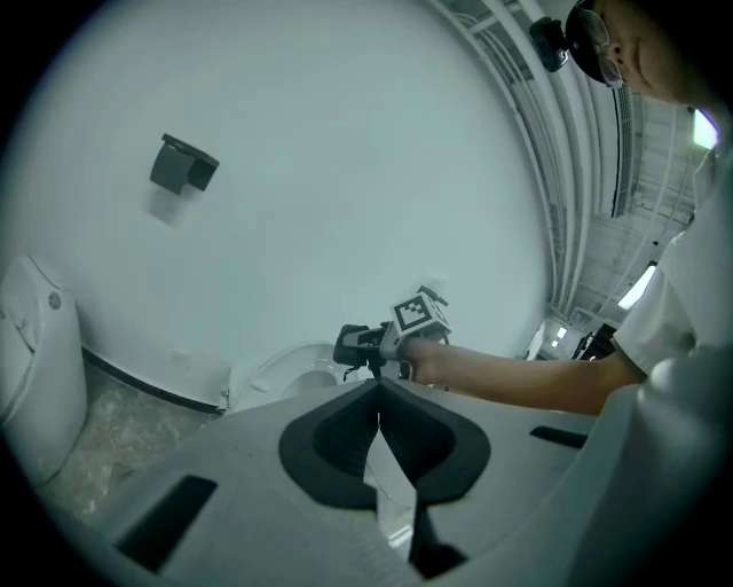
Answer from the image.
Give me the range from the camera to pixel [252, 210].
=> 45 cm
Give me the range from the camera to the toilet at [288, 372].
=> 36 cm
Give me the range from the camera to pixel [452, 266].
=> 94 cm
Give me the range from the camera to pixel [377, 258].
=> 72 cm
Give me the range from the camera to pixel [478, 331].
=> 141 cm
